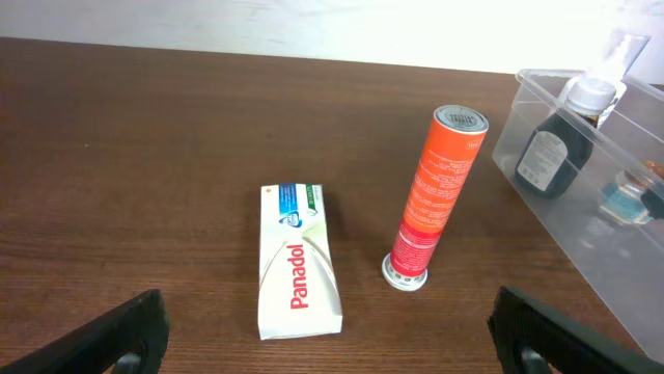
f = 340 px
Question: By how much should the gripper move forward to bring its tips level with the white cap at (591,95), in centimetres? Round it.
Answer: About 21 cm.

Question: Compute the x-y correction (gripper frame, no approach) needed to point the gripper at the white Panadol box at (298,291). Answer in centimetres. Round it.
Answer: Left: 2 cm / down: 8 cm.

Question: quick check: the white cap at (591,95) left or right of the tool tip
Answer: Right.

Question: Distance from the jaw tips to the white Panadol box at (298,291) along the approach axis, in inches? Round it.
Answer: About 4 in.

